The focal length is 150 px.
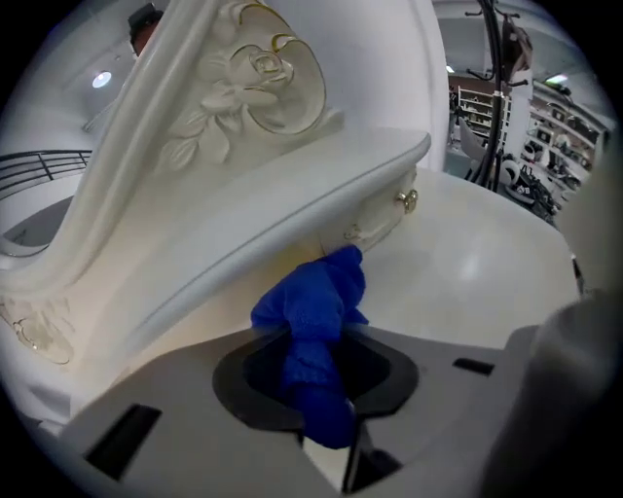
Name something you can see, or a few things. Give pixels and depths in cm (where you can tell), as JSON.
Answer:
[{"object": "white tabletop", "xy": [476, 262]}, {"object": "bunched blue cloth", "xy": [316, 316], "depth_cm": 7.9}]

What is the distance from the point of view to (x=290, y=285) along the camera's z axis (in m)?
0.10

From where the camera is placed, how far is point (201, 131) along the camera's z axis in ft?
0.32

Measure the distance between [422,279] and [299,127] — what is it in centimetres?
21.5

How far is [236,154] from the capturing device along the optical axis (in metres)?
0.13

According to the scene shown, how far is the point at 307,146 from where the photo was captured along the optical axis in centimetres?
16.1

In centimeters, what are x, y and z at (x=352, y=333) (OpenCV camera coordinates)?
(2.4, 4.9, 7.6)

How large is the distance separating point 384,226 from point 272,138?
0.15 metres

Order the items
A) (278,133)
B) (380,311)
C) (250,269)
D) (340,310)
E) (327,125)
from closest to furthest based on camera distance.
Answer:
(250,269)
(340,310)
(380,311)
(278,133)
(327,125)

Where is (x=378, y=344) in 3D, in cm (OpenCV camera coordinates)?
(3.4, 4.8, 6.3)

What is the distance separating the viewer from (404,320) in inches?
4.04

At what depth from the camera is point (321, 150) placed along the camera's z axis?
0.447 ft

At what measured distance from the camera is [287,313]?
0.09m

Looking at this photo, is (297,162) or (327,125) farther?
(327,125)

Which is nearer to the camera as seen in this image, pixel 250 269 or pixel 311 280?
pixel 250 269

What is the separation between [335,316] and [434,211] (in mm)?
198

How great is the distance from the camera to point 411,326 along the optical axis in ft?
0.32

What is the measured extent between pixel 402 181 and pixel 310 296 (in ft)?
0.44
